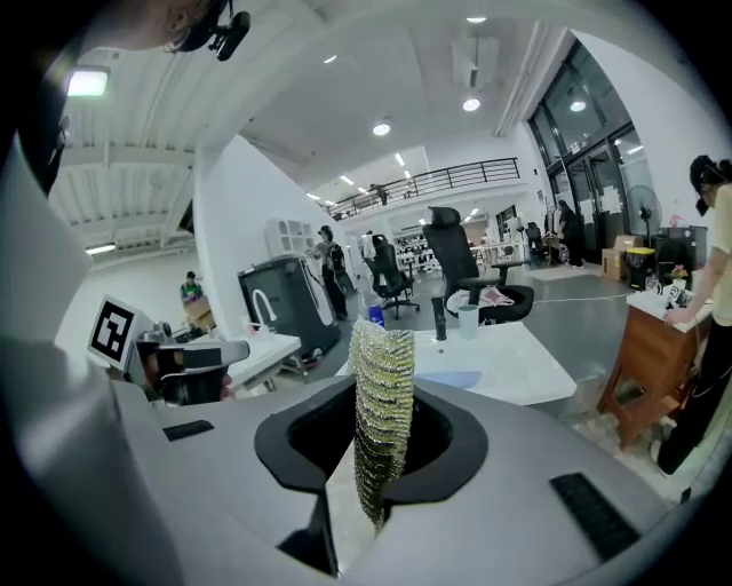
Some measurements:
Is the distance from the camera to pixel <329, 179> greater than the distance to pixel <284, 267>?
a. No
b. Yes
b
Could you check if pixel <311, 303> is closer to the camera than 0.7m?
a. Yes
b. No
b
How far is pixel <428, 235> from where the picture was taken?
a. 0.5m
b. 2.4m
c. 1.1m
c
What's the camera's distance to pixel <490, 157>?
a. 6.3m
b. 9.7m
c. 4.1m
c
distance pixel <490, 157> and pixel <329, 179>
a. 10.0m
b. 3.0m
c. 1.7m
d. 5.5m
d
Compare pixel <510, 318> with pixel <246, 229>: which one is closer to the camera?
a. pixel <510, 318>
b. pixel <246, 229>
a
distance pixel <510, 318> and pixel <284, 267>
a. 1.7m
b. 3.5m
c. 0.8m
a
